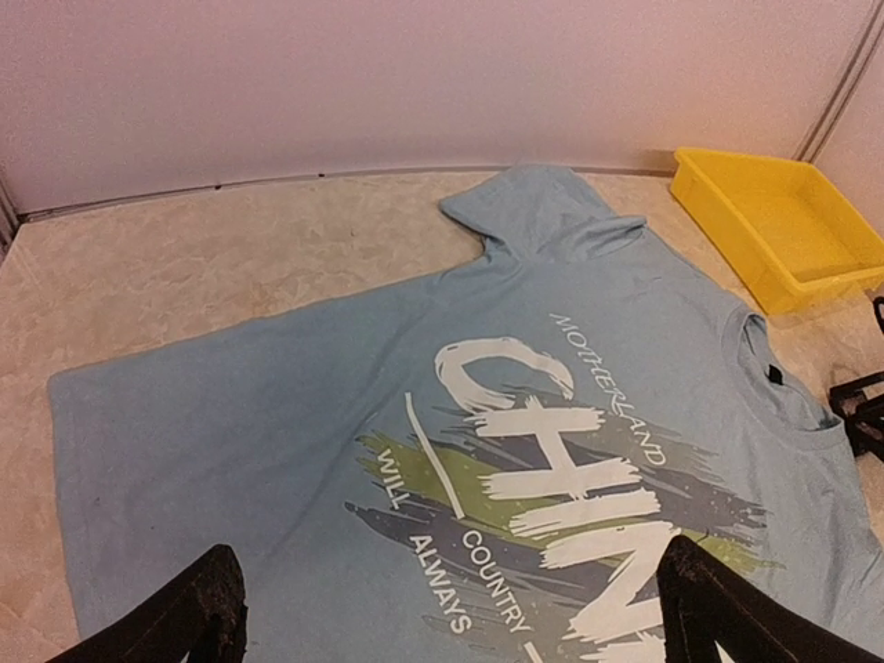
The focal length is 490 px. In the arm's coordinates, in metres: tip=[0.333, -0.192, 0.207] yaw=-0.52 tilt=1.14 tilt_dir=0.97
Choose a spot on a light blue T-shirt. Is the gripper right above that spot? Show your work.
Light blue T-shirt: pixel (449, 466)
Spot straight below the gripper: (394, 631)
Gap right in the image ≈ 0.034 m
Gap up in the image ≈ 0.109 m
Image right, in the arm's axes = (cos(yaw), sin(yaw)) = (cos(-0.52), sin(-0.52)) = (0.868, -0.497)
Image up, in the arm's axes = (-sin(yaw), cos(yaw)) = (0.497, 0.868)
Move = gap right × image right + gap up × image up = 0.034 × (0.868, -0.497) + 0.109 × (0.497, 0.868) = (0.084, 0.078) m
Target = tip + move = (0.333, -0.192) + (0.084, 0.078) = (0.417, -0.114) m
Length of the move = √(0.084² + 0.078²) = 0.115 m
Lined up (within 0.02 m)? 0.115 ≥ 0.02, so no
